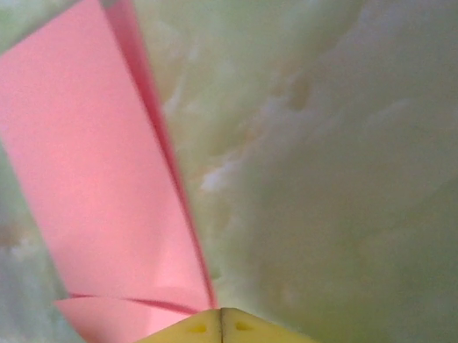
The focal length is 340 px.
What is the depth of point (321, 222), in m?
0.077
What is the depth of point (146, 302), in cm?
13.3
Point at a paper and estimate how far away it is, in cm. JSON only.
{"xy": [68, 111], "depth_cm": 12.2}
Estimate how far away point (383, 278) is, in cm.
7.3
